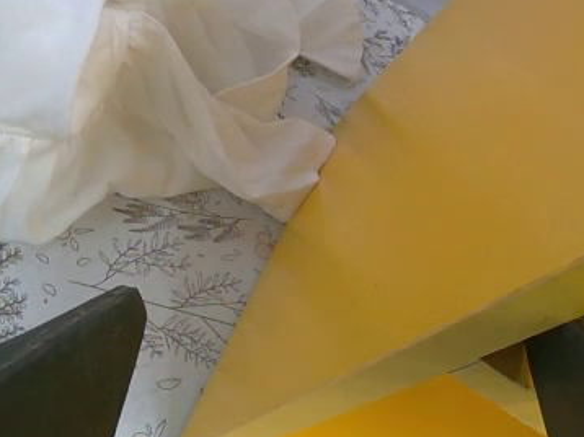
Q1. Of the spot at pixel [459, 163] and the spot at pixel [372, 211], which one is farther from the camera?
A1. The spot at pixel [372, 211], it's more distant.

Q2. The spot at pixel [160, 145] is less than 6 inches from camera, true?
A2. No

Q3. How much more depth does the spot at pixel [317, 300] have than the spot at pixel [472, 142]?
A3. Around 1.8 inches deeper.

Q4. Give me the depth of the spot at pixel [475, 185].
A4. Estimated at 6.4 inches.

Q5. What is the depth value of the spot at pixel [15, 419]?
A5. That's 3.9 inches.

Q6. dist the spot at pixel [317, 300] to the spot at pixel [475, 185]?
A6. It's about 3.3 inches.

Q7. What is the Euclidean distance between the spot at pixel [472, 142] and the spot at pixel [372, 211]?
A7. Approximately 2.2 inches.

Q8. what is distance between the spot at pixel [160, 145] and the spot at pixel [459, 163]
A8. Approximately 7.4 inches.

